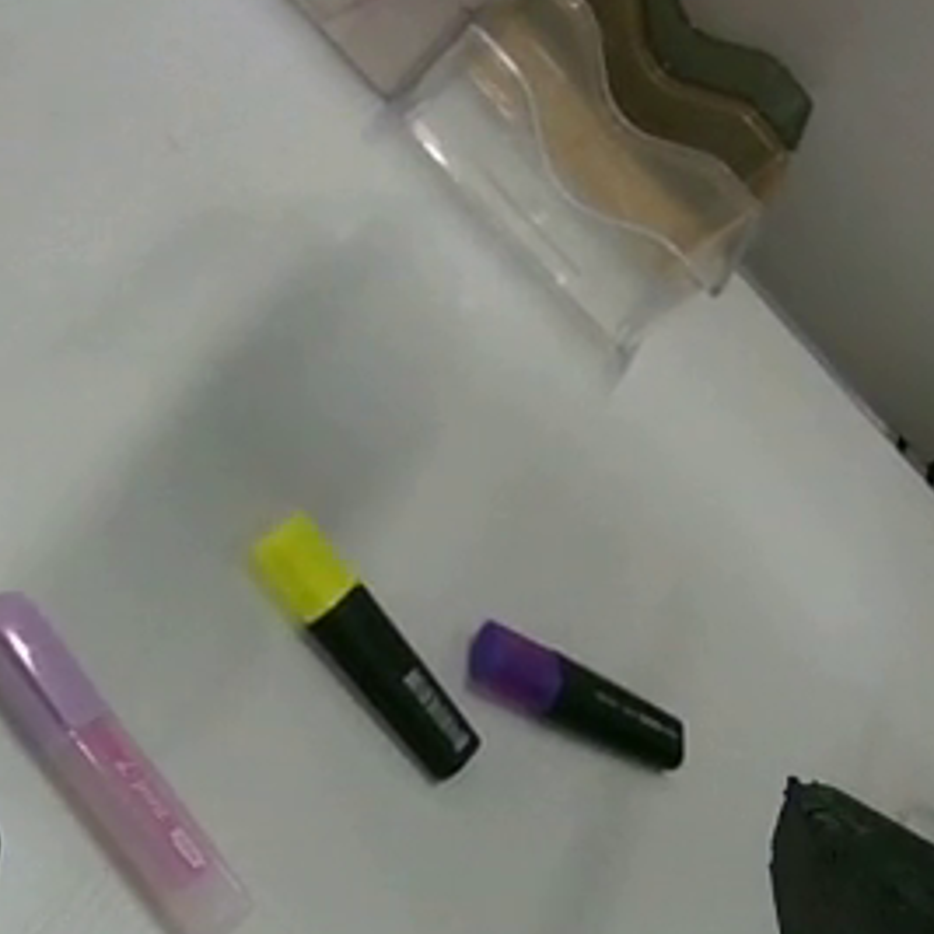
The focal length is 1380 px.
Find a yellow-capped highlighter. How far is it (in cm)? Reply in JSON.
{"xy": [313, 582], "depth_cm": 46.5}
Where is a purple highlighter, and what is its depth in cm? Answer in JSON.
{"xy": [8, 645], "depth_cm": 38.7}
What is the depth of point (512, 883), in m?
0.48
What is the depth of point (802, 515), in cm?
70.7
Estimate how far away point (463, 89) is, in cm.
65.8
